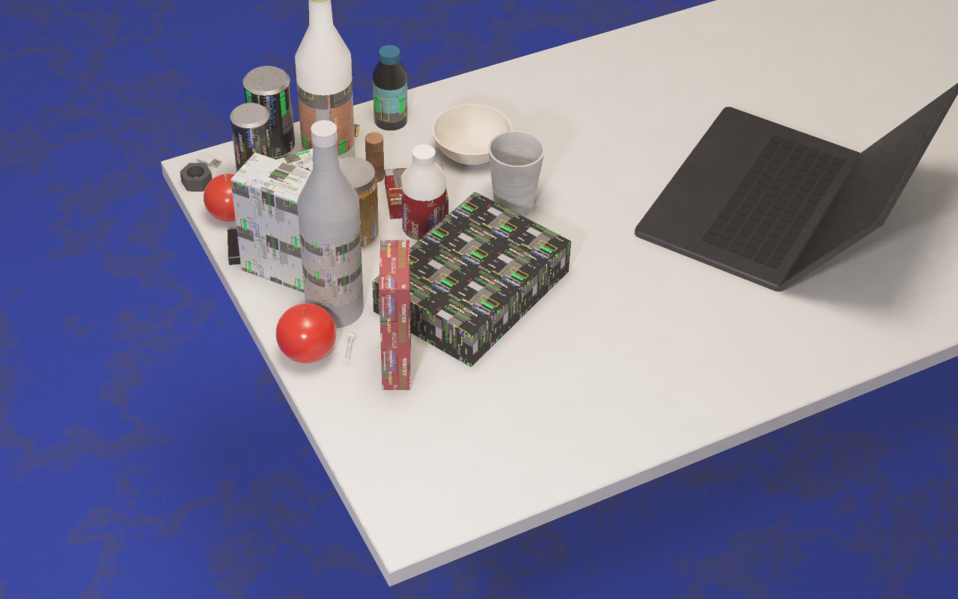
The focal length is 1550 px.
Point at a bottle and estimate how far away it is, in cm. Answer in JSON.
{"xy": [422, 194], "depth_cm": 204.3}
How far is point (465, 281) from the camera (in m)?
1.989
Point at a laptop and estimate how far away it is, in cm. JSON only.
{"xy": [783, 195], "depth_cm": 219.1}
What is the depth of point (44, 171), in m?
3.330
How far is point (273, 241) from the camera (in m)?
2.006
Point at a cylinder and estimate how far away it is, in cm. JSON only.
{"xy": [375, 153], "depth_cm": 216.9}
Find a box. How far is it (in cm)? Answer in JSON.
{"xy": [395, 314], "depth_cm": 183.6}
